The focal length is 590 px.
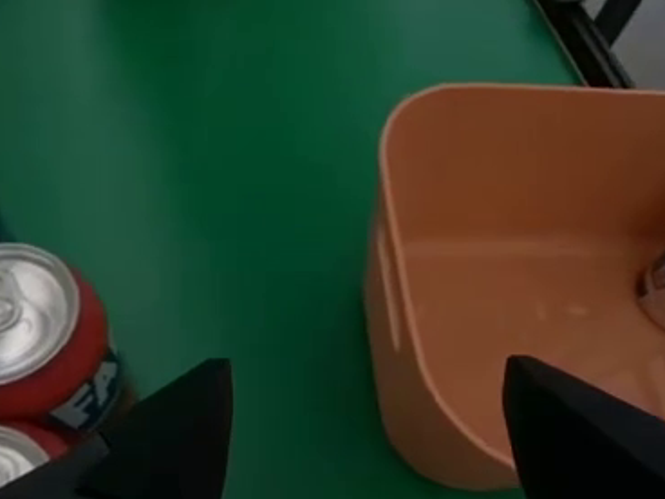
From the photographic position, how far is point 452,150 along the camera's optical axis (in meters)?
0.32

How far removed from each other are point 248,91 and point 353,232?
140 mm

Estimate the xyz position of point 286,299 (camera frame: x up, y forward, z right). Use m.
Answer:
(-0.030, 0.349, -0.028)

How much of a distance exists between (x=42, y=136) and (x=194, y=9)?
169 millimetres

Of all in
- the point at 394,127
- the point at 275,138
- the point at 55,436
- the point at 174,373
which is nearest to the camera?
the point at 55,436

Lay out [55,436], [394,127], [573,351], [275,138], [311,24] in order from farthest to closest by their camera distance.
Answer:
1. [311,24]
2. [275,138]
3. [573,351]
4. [394,127]
5. [55,436]

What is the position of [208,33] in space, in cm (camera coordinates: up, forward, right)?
(16.9, 46.3, -9.8)

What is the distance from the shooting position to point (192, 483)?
0.258ft

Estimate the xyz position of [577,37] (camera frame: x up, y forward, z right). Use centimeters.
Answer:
(18.0, 52.0, 20.8)

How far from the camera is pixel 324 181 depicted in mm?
402

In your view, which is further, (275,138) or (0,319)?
(275,138)

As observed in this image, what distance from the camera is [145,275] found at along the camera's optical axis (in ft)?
1.12

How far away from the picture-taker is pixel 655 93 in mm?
312

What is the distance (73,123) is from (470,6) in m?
0.35

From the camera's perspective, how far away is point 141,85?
0.42 m

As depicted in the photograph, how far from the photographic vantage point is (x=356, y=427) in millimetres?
315

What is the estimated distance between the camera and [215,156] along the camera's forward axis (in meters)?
0.40

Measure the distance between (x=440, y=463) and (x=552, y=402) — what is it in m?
0.18

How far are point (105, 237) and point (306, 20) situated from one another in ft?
0.84

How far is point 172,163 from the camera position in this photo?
39.0 cm

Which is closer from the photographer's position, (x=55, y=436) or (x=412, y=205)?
(x=55, y=436)

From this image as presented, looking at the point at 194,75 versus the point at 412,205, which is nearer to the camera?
the point at 412,205

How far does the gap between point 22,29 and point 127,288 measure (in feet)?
0.78
